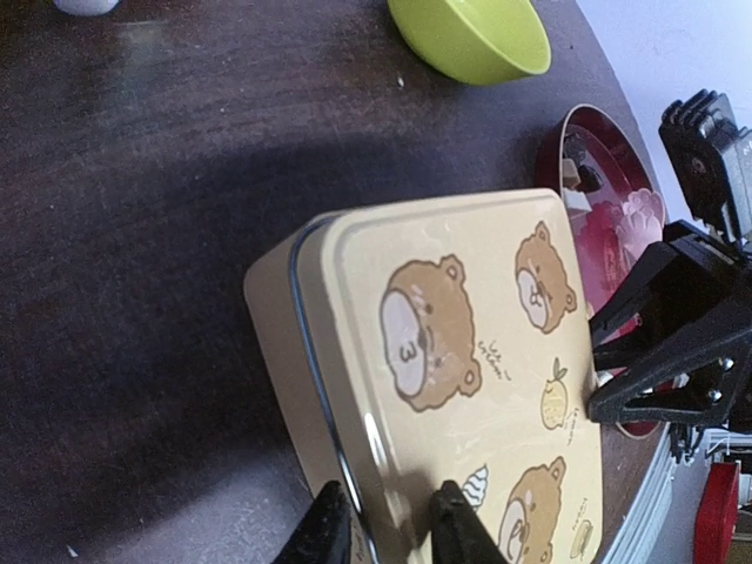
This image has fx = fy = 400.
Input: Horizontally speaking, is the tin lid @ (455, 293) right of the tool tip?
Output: yes
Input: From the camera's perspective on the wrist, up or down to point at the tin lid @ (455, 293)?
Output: The gripper should go up.
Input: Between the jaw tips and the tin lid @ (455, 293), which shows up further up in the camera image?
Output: The tin lid @ (455, 293) is further up in the camera image.
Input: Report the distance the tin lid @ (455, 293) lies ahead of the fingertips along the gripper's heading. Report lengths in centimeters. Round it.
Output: Around 3 centimeters to go.
